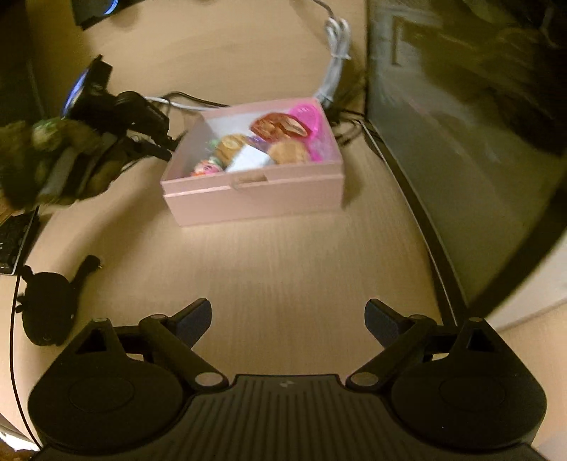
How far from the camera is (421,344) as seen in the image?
70mm

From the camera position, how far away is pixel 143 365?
58mm

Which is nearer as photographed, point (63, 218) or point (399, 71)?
point (399, 71)

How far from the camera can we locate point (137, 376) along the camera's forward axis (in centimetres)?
5.3

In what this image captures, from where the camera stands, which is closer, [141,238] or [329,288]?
[329,288]

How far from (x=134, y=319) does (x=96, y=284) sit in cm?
8.6

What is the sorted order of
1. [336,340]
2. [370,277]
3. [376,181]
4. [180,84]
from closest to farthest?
1. [336,340]
2. [370,277]
3. [376,181]
4. [180,84]

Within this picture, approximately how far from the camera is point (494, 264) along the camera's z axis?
0.429 feet

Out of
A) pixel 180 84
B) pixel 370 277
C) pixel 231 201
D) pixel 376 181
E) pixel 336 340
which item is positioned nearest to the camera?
pixel 336 340

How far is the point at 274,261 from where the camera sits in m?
0.260

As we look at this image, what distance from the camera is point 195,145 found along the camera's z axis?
0.341 m

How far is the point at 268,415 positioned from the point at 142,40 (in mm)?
528

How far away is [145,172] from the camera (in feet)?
1.301

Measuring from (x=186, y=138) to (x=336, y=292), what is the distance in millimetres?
276

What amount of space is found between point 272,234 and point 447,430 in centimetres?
25.4

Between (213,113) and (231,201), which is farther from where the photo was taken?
(213,113)

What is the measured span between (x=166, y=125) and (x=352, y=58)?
0.307 meters

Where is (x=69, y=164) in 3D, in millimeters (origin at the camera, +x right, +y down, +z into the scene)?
(-218, -79, 187)

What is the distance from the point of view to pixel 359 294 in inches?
8.97

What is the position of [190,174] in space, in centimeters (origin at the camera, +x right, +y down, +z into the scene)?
(-12.8, -9.0, 31.9)

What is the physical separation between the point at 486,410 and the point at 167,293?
10.43 inches

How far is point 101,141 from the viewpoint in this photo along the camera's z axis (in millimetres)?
215

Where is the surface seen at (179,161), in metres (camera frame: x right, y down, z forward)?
(-0.136, -0.102, 0.299)
